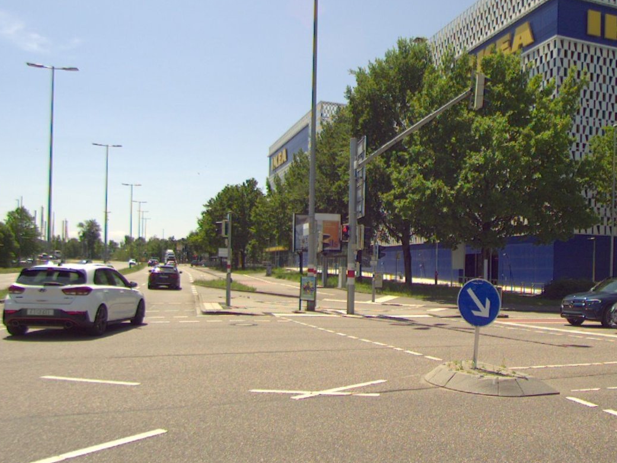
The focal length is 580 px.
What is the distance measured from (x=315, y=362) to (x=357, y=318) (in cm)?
909

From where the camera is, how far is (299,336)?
12.2 metres

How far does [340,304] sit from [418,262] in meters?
49.8

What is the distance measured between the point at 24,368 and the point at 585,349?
886cm

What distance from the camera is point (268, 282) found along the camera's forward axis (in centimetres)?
4216

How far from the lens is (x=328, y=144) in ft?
184

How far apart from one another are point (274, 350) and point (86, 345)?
3368mm

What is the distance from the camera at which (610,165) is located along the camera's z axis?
105 feet

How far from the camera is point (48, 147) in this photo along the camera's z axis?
117 feet

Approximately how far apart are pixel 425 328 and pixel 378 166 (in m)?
29.2

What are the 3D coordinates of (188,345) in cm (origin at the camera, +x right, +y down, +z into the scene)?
(-208, 194, 1054)

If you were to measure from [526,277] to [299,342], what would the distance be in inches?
1764

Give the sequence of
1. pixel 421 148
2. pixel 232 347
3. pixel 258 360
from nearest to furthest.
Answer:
pixel 258 360 → pixel 232 347 → pixel 421 148

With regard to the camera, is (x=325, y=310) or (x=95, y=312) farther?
(x=325, y=310)

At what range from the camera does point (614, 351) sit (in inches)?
376

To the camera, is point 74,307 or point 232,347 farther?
point 74,307

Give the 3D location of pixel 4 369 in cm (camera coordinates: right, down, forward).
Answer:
(-403, 179, 825)

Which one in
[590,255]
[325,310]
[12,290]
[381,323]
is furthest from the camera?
[590,255]

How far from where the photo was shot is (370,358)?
8.78 m

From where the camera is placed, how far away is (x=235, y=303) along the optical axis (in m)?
21.7

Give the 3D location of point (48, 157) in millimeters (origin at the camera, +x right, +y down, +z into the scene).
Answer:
(-14677, -3982, 35505)

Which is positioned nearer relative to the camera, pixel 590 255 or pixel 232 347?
pixel 232 347

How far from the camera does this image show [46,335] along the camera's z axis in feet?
38.8
